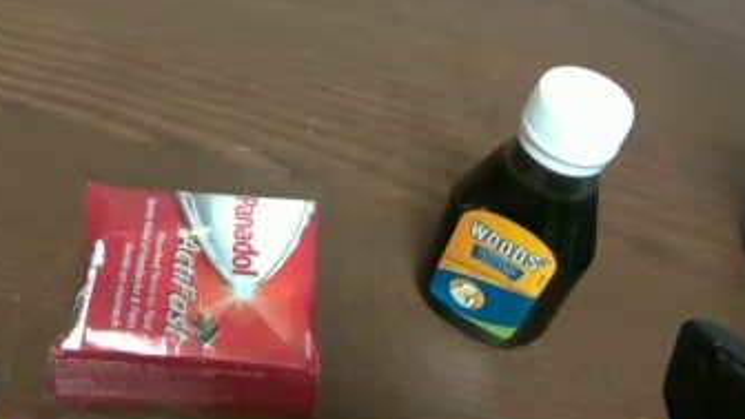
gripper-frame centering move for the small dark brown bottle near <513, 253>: 7.0 centimetres right / 8.0 centimetres down
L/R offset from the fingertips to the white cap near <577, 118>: 8.0 centimetres right
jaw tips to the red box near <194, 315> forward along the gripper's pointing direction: 10.9 centimetres
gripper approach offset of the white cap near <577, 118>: 12.1 centimetres
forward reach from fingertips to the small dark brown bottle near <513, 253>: 12.7 centimetres
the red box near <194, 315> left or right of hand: left
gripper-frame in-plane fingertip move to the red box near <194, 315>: 3.7 centimetres left / 9.1 centimetres down
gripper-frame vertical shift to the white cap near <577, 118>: 2.5 centimetres down
